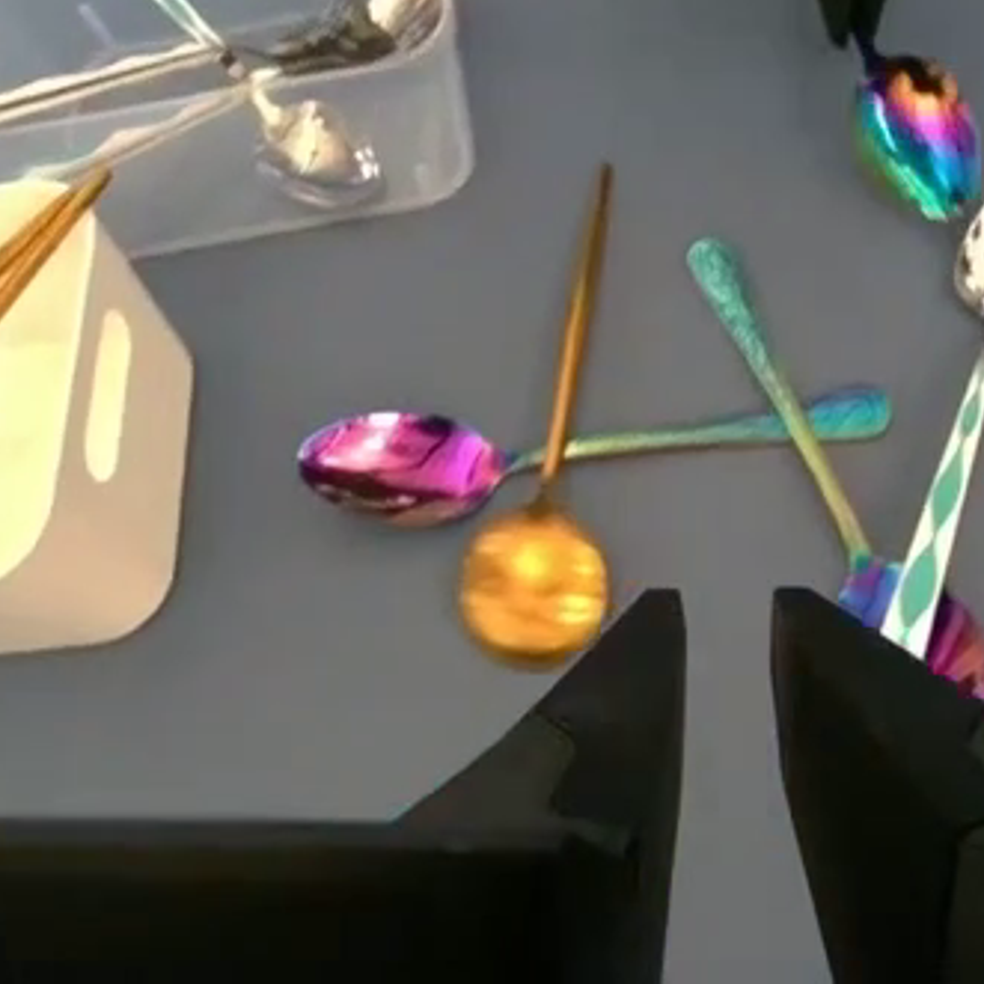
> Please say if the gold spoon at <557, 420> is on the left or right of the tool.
Left, that's it.
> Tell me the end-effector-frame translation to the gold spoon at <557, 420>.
It's 3.8 cm left, 5.0 cm down and 23.4 cm forward in the gripper's frame.
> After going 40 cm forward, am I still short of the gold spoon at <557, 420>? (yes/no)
no
